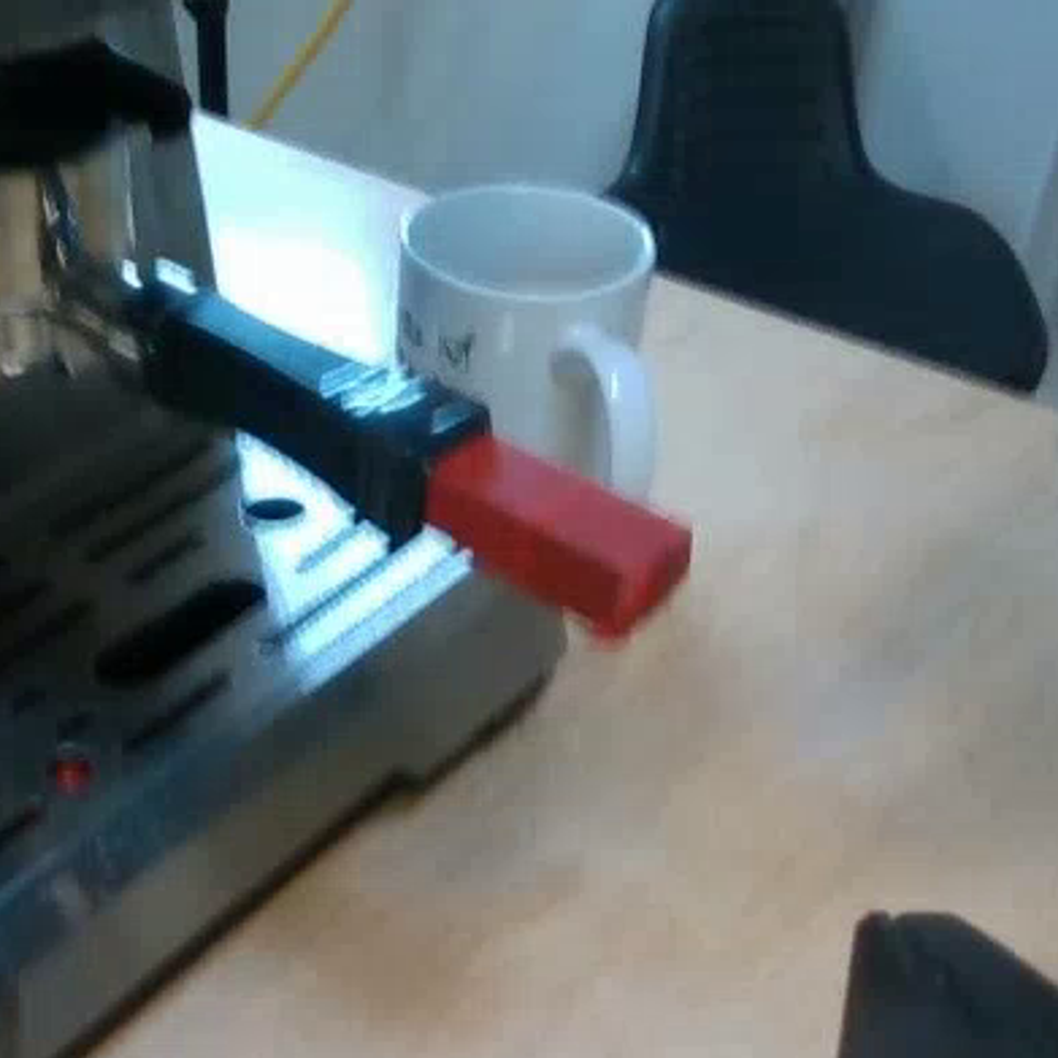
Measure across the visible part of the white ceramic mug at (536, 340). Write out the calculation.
True span ≈ 7.7 cm
Opposite edges: (396, 339), (639, 342)
Span in pixels = √((639 − 396)² + (342 − 339)²) = 243 px
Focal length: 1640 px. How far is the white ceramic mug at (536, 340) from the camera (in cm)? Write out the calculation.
Depth = focal length × true span / span in pixels = 1640 × 7.7 / 243 = 52.0 cm
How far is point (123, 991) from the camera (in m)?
0.367
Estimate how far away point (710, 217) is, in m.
1.148
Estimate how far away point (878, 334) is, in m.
1.078
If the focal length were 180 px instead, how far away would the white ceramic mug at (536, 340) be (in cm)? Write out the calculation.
Depth = focal length × true span / span in pixels = 180 × 7.7 / 243 = 5.7 cm
